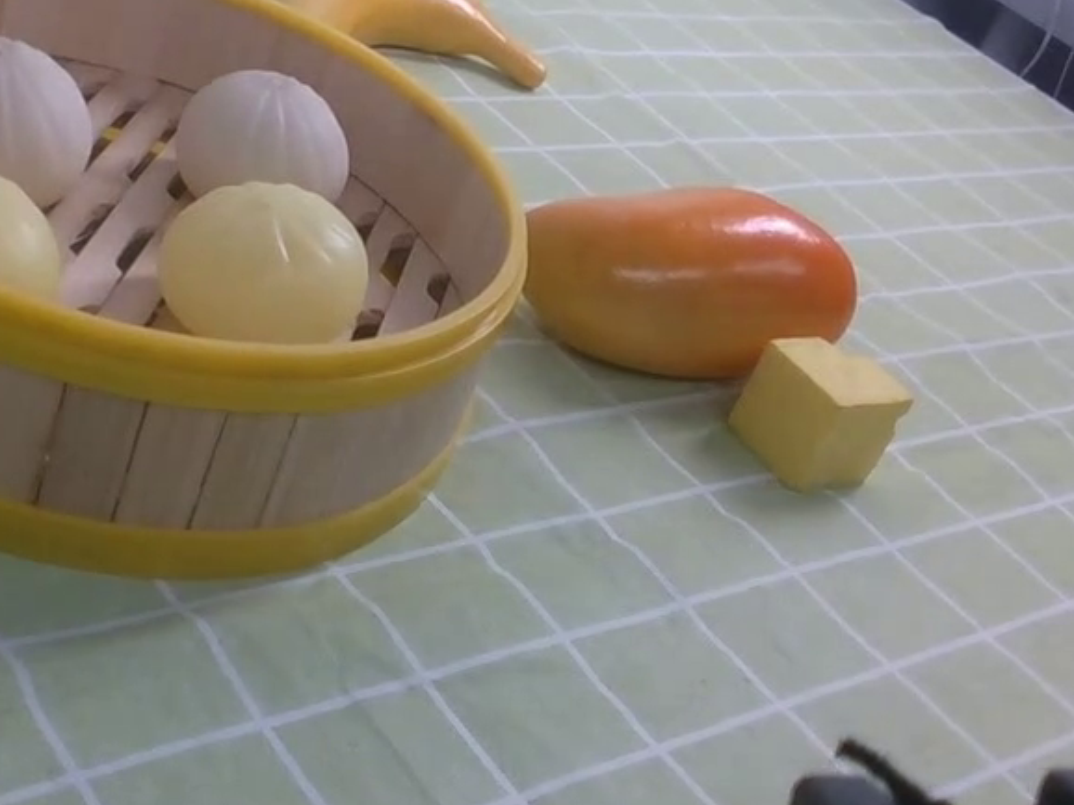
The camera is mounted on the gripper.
- Looking at the yellow cube, how wide is it in cm? Tell me briefly.
- About 4.7 cm, judging by the image.
- Can you tell me whether the basket at (116, 445) or the yellow cube is closer to the camera? Answer in a sentence.
- That would be the basket.
